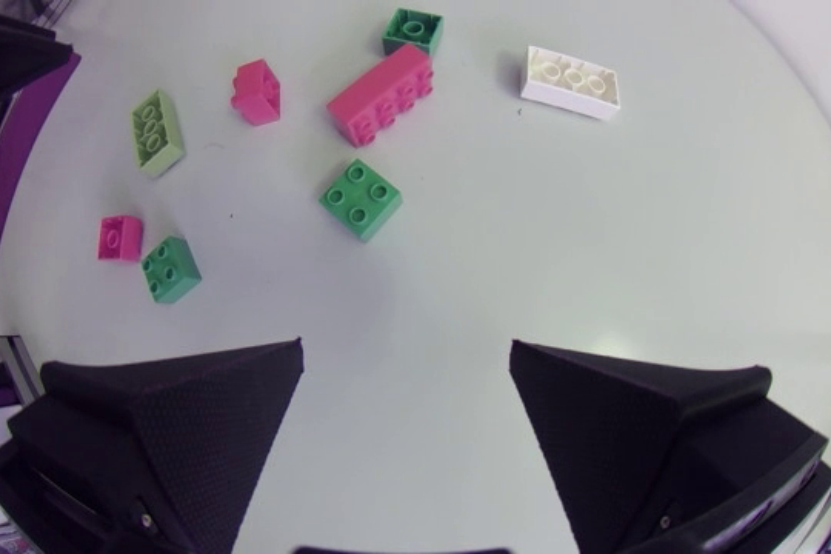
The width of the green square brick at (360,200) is 35 millimetres.
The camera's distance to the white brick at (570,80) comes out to 183 millimetres.
